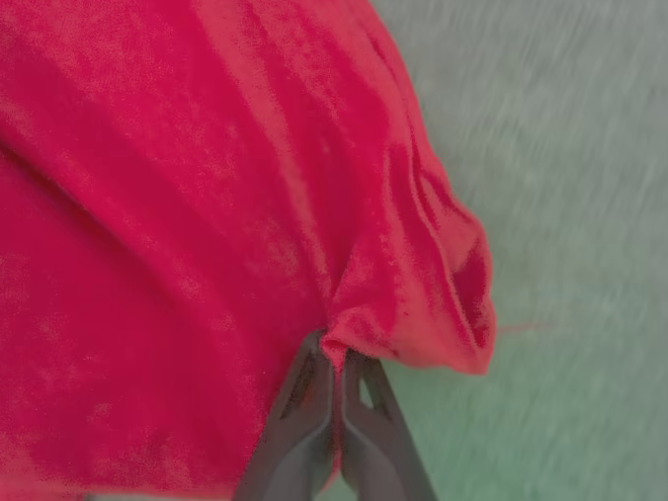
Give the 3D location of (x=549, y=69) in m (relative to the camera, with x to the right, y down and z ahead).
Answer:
(0.050, -0.042, 0.113)

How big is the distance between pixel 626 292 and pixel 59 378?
0.445 feet

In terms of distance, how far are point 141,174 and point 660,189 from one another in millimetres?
122

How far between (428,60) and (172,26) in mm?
58

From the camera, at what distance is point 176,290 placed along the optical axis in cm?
10.8

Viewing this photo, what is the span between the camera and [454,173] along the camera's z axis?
11.2 cm

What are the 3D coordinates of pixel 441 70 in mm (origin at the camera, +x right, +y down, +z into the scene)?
(24, -41, 112)

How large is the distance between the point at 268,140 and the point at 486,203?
0.170 feet

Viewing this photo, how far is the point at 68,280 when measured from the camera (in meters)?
0.112

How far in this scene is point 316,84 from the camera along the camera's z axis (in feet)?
0.344

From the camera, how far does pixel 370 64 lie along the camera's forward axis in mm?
102

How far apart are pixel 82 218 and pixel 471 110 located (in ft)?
0.307

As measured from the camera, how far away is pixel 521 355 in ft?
0.375

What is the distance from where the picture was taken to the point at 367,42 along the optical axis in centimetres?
10.2

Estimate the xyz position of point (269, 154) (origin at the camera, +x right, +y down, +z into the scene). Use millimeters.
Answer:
(-14, -21, 107)

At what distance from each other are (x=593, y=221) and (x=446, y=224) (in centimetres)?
3.9

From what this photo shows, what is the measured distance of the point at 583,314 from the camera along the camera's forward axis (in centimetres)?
11.5

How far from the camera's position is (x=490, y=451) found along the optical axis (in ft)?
0.376
